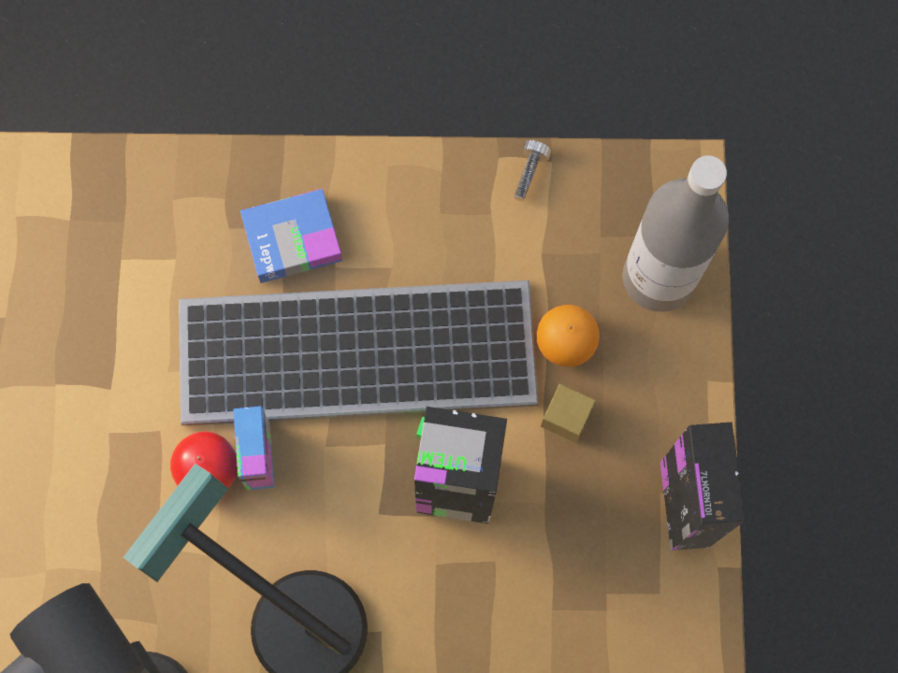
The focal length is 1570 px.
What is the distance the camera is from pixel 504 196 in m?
1.640

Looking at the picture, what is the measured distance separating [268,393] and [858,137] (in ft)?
4.087

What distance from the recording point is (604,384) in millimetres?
1589

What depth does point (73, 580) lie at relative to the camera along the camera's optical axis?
5.032 feet

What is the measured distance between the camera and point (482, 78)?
2.454 m

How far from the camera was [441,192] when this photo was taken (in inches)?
64.61

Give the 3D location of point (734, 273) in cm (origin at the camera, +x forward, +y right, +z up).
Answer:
(237.6, 43.3, 9.6)

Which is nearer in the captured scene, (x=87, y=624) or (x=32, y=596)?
(x=87, y=624)

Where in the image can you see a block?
(568, 413)

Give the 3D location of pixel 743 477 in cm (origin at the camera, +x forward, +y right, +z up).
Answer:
(229.5, 43.1, -20.6)

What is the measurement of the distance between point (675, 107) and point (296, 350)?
1069 mm

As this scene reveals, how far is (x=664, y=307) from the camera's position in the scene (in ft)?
5.224

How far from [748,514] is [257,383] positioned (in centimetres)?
97.3

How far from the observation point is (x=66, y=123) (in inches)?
95.58

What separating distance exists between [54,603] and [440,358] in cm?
59.3

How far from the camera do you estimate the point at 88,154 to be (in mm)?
1648

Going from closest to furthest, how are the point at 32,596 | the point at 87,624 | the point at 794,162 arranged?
1. the point at 87,624
2. the point at 32,596
3. the point at 794,162

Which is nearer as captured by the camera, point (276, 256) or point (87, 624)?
point (87, 624)
